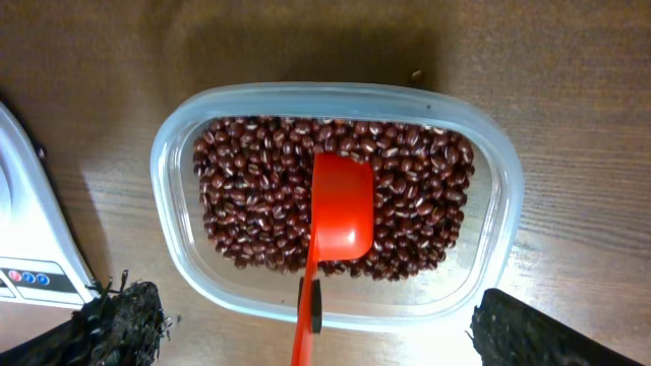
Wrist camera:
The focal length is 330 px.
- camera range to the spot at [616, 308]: 227 millimeters.
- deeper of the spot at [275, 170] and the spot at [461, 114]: The spot at [275, 170].
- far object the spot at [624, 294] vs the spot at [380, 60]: The spot at [624, 294].
